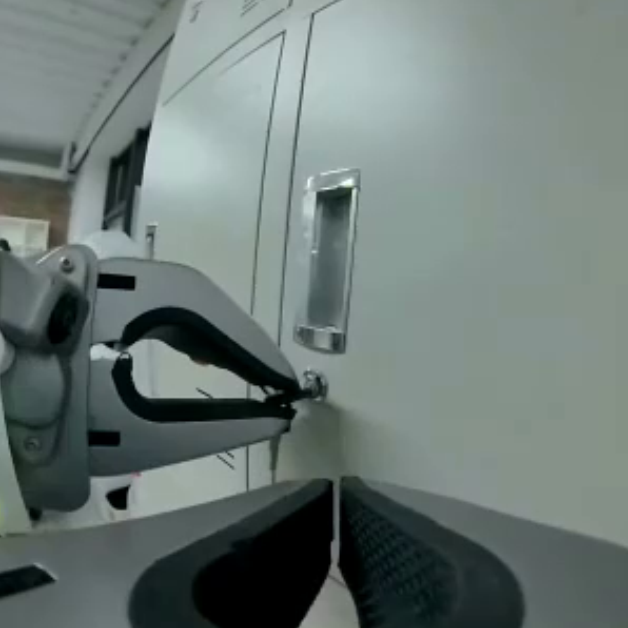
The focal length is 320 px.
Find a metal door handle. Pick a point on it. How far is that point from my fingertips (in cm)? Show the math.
Where the fingertips would meet: at (315, 472), depth ≈ 10.7 cm
Metal door handle: at (331, 192), depth ≈ 18.5 cm
Ahead = object depth - fingertip depth = 18.5 - 10.7 = 7.8 cm
Right of the fingertips ≈ 0.5 cm
Down from the fingertips ≈ -13.2 cm
Total distance = sqrt(ahead^2 + right^2 + down^2) = sqrt(7.8^2 + 0.5^2 + (-13.2)^2) = 15.3 cm
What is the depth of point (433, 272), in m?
0.15
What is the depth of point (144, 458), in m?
0.12
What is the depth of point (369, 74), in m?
0.17
